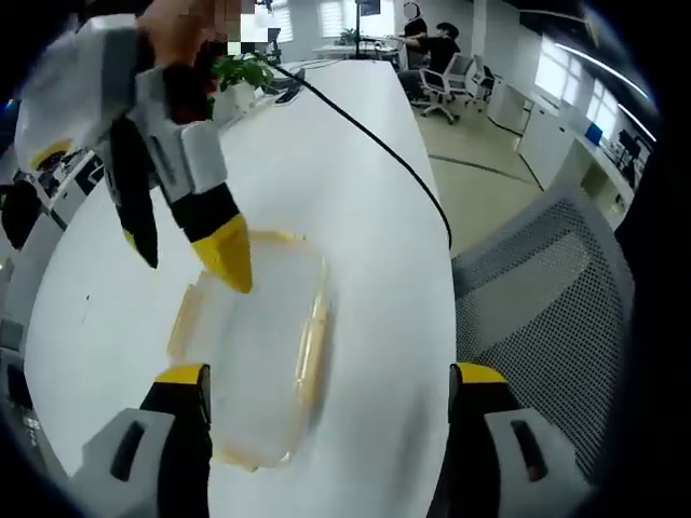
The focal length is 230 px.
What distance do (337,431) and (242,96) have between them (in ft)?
2.42

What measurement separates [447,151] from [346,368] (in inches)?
85.49

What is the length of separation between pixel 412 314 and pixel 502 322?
9.8 centimetres

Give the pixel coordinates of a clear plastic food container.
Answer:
(257, 356)

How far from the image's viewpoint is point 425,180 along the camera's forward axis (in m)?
0.34

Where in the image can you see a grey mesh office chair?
[561,313]

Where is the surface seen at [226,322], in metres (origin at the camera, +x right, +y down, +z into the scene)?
(-0.126, 0.067, 0.222)

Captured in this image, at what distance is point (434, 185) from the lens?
331 millimetres

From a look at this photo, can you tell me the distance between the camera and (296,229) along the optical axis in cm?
28.8

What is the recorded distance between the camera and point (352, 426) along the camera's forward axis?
164mm

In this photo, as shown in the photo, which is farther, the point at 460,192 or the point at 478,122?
the point at 478,122

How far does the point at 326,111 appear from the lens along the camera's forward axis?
506mm

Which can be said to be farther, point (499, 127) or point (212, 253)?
point (499, 127)

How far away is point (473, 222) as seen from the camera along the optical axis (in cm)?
132.7

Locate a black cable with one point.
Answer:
(370, 134)

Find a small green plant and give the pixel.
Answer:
[243, 70]

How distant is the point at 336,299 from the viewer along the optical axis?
0.768ft

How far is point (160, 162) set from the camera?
0.07 metres

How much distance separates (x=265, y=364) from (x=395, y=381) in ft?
0.41

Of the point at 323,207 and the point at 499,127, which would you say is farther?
the point at 499,127

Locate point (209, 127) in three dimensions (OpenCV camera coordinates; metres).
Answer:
(-0.053, -0.054, 0.070)
